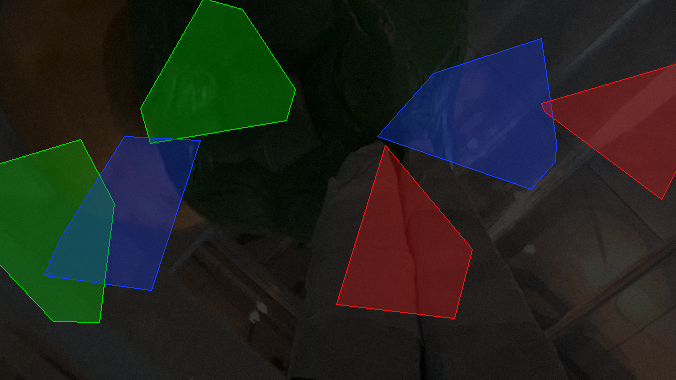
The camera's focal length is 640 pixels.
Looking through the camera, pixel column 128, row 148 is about 19 centimeters away.
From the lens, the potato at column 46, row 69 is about 18 centimeters away.
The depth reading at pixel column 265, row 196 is 16 centimeters.
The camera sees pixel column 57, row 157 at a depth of 19 centimeters.
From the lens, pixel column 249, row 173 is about 16 centimeters away.
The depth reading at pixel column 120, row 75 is 18 centimeters.
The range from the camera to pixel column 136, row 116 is 18 centimeters.
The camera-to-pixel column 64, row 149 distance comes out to 19 centimeters.
